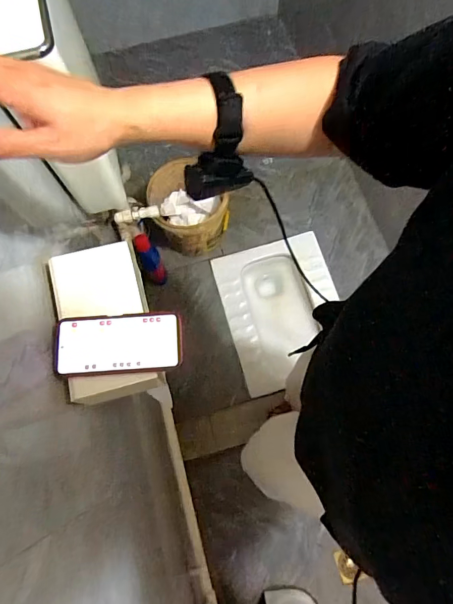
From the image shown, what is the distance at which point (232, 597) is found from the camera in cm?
114.8

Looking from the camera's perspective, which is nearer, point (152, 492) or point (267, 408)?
point (152, 492)

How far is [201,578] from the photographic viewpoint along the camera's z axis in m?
0.913

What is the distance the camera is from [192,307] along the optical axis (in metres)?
1.376

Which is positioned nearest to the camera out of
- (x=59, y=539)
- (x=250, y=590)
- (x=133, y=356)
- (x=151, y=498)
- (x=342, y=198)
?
(x=59, y=539)

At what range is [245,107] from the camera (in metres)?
0.347

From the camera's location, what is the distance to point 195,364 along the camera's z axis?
1.279 m

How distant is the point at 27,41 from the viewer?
0.756 metres

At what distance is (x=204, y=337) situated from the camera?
4.360ft

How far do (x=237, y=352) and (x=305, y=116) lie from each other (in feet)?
3.351

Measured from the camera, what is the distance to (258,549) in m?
1.233

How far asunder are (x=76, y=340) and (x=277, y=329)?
92.6 cm

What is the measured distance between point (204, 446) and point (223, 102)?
110.6cm

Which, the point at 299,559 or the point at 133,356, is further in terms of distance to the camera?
the point at 299,559

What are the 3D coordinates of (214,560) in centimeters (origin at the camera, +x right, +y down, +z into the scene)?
(-3.7, 77.7, 118.0)

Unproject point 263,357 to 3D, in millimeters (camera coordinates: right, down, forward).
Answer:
(124, 188, 1337)

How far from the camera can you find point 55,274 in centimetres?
55.9

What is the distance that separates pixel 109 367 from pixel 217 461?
88.0 centimetres

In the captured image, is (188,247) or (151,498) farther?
(188,247)

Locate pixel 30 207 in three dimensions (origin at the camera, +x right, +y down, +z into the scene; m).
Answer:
(-0.396, -0.191, 0.794)

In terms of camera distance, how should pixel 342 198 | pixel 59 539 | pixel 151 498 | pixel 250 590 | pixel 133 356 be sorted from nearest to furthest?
1. pixel 59 539
2. pixel 133 356
3. pixel 151 498
4. pixel 250 590
5. pixel 342 198

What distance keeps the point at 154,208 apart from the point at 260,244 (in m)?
0.484

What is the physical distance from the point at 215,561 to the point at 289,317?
79.7 cm
